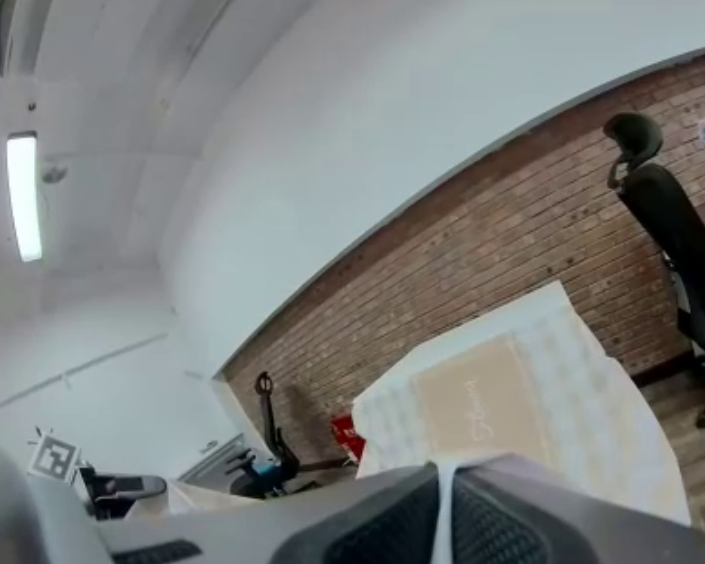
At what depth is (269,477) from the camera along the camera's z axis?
6.076 feet

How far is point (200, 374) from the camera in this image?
3199 millimetres

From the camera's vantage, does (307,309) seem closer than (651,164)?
No

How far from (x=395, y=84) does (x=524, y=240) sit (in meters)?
1.044

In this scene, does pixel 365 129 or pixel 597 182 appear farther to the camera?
pixel 365 129

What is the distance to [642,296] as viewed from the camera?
80.5 cm

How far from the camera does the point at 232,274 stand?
2382 millimetres

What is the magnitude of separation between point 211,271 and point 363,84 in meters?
2.012

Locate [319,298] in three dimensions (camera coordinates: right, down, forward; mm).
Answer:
(-233, 113, 2016)

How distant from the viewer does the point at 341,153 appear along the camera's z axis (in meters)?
1.563

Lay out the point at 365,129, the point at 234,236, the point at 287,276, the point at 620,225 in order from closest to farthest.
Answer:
the point at 620,225 → the point at 365,129 → the point at 287,276 → the point at 234,236

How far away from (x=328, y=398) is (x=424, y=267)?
136.8 cm

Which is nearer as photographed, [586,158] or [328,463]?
[586,158]

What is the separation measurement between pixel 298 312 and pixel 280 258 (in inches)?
17.76

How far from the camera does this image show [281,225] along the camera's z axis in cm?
192.4

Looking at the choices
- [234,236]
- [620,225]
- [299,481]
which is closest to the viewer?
[620,225]

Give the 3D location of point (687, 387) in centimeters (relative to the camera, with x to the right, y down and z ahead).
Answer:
(147.9, 42.0, 56.2)

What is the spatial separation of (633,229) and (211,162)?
3008 millimetres

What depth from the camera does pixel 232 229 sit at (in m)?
2.282

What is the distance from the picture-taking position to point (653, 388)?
73.0 centimetres

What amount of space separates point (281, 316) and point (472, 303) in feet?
5.109

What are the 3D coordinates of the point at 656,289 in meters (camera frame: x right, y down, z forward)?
(1.362, -0.039, 0.757)

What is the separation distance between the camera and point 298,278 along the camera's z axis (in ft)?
6.263
